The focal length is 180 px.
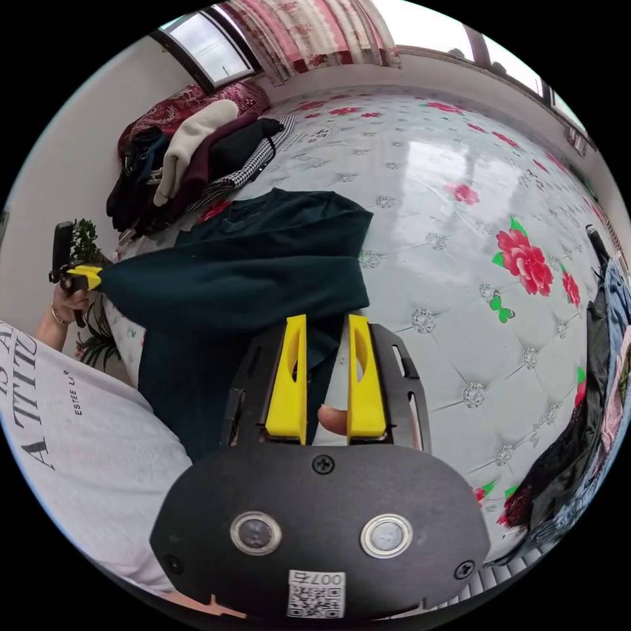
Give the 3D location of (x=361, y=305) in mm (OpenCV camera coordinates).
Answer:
(50, -19, 204)

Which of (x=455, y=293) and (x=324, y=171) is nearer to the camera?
(x=455, y=293)

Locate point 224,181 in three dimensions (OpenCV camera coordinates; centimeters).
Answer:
(-24.1, -36.5, 35.9)

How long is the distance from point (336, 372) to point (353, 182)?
0.340 meters

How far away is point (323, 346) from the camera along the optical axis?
20.4 centimetres

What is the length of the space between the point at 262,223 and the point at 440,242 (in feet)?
0.989

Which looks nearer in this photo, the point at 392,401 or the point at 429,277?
the point at 392,401

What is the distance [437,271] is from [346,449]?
0.241m

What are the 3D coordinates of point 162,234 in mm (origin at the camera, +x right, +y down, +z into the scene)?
(-578, -328, 498)

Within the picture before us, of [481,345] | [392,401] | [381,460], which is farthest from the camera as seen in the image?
[481,345]

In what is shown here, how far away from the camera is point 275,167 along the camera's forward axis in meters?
0.392

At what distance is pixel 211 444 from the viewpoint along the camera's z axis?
0.222 m

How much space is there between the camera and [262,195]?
13.76 inches

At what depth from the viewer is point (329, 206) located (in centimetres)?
27.6

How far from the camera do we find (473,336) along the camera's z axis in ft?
0.568

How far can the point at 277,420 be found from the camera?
0.062 meters

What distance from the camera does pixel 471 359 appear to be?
0.550ft

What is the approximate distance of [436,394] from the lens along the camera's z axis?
17.1cm

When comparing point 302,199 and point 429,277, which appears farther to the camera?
point 302,199

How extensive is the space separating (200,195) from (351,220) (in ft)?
1.608

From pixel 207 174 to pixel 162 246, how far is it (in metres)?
0.308

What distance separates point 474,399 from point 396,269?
0.619ft

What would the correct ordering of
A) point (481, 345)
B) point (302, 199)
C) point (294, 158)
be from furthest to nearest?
1. point (294, 158)
2. point (302, 199)
3. point (481, 345)
